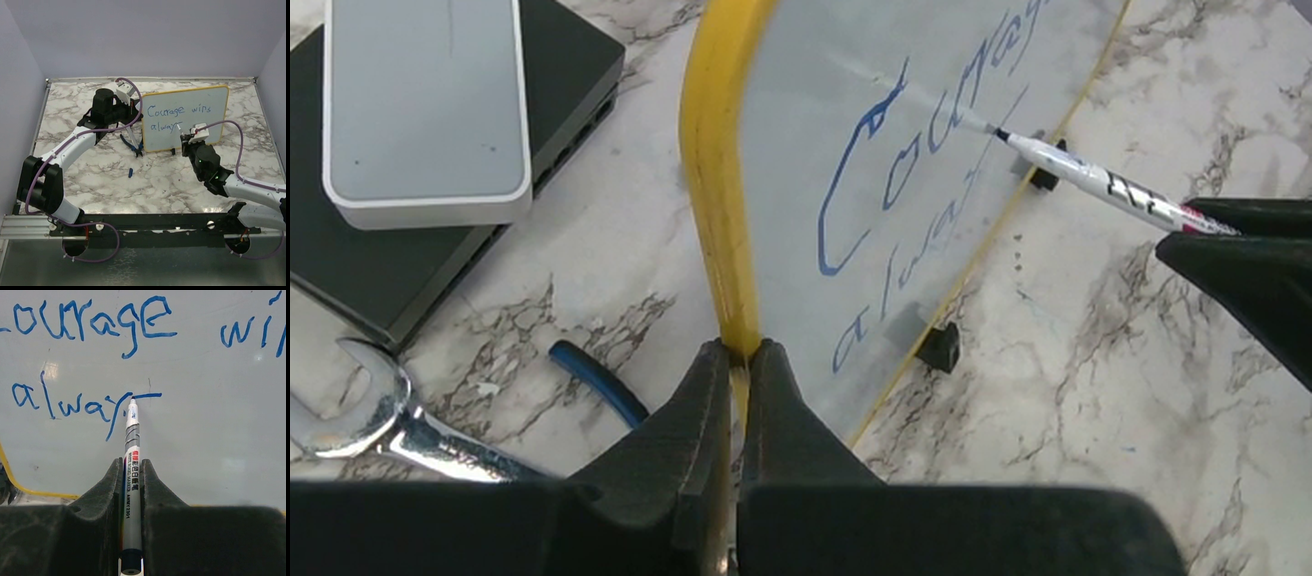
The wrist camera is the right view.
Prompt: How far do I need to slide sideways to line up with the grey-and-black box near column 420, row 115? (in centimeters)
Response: Left: 12.6 cm

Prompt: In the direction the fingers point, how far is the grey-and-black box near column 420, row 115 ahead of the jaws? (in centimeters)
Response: 13.2 cm

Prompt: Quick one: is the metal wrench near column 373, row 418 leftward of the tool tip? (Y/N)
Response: Y

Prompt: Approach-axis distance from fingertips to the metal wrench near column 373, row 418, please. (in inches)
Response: 2.3 in

